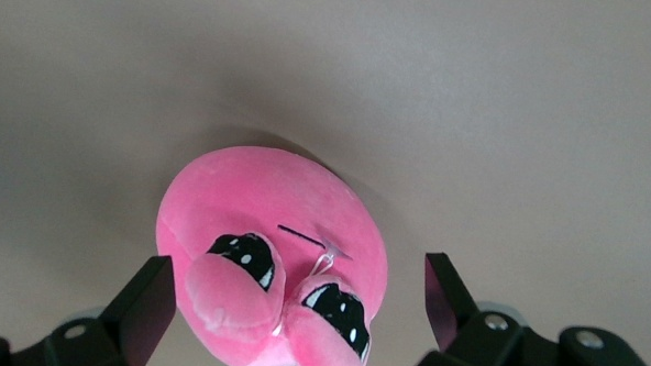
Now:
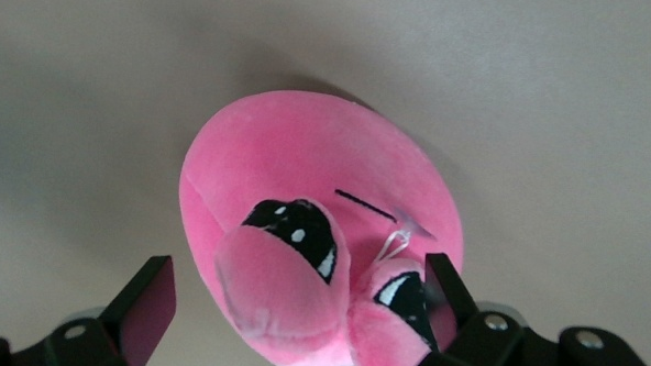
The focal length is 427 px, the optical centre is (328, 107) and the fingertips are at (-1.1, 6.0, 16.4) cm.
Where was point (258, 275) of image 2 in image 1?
[216, 287]
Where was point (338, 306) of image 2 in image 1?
[273, 306]
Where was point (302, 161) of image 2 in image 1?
[253, 204]
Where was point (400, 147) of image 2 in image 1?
[332, 190]
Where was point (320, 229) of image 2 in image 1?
[263, 254]
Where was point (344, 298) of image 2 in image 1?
[278, 301]
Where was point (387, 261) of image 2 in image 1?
[315, 276]
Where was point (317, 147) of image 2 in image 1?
[264, 193]
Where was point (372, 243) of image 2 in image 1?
[304, 264]
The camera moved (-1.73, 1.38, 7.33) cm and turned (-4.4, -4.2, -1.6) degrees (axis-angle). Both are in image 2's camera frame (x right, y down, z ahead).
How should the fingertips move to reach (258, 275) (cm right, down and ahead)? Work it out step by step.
Same point in image 1: (216, 287)
Lens distortion: small
With the camera's turn undone = (216, 287) rotated by (4.4, 4.2, 1.6) degrees = (247, 244)
Disparity in y = 244 - 275 = -31 px
Pixels from centre = 244 - 107 = 137 px
Depth = (focal length * move down - pixels from centre * move ahead) / disparity = (427 * 1.38 - 137 * 7.33) / (-31) = (589.26 - 1004.21) / (-31) = -414.95 / (-31) = 13.4 cm
Right of the camera = (x - centre x) * depth / focal length = (258 - 328) * 13.4 / 427 = -2.2 cm
Down from the camera = (y - centre y) * depth / focal length = (275 - 107) * 13.4 / 427 = 5.3 cm
From the fingertips = (right, down, depth) - fingertips = (-2.2, 5.3, 13.4) - (-1.1, 6.0, 16.4) = (-1.1, -0.7, -3.0) cm
Between the fingers? maybe
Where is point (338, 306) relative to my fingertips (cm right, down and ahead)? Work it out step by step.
Same point in image 1: (273, 306)
Lens distortion: small
With the camera's turn undone = (273, 306) rotated by (4.4, 4.2, 1.6) degrees = (301, 265)
Disparity in y = 265 - 306 = -41 px
Pixels from centre = 265 - 107 = 158 px
Depth = (focal length * move down - pixels from centre * move ahead) / disparity = (427 * 1.38 - 158 * 7.33) / (-41) = (589.26 - 1158.14) / (-41) = -568.88 / (-41) = 13.9 cm
Right of the camera = (x - centre x) * depth / focal length = (338 - 328) * 13.9 / 427 = 0.3 cm
Down from the camera = (y - centre y) * depth / focal length = (306 - 107) * 13.9 / 427 = 6.5 cm
From the fingertips = (right, down, depth) - fingertips = (0.3, 6.5, 13.9) - (-1.1, 6.0, 16.4) = (1.4, 0.5, -2.5) cm
Between the fingers? maybe
